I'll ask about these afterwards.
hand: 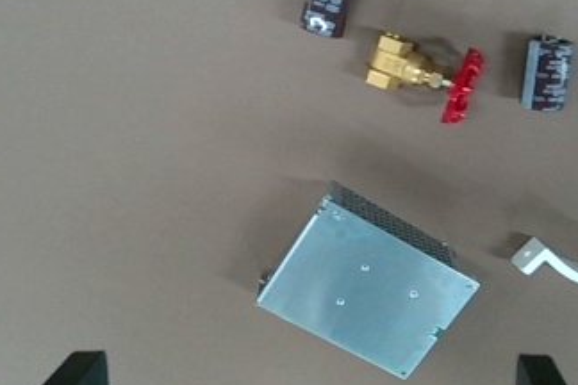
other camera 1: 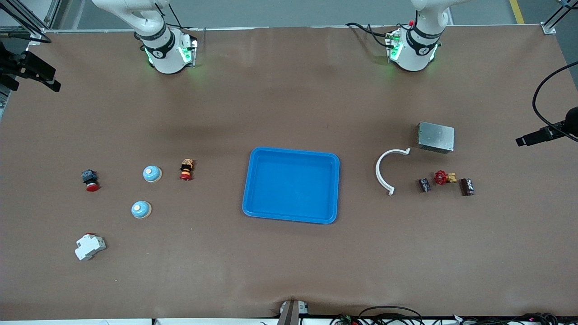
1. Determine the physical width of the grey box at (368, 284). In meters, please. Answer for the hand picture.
0.132
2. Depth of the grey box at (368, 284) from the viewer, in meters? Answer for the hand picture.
0.492
